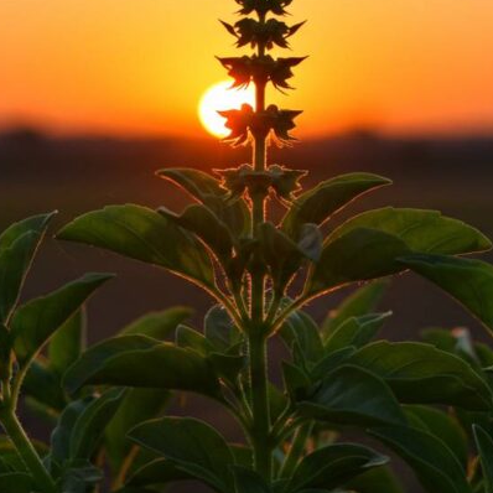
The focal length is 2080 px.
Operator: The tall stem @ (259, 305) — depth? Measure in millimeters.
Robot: approximately 636 mm
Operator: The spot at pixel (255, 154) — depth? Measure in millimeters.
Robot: approximately 630 mm
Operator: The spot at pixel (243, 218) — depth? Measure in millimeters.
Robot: approximately 627 mm
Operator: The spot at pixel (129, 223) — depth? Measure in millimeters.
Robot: approximately 638 mm
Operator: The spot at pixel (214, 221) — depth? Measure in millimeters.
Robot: approximately 614 mm
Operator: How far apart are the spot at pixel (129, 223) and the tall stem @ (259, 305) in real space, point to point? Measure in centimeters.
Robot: approximately 4.7 cm
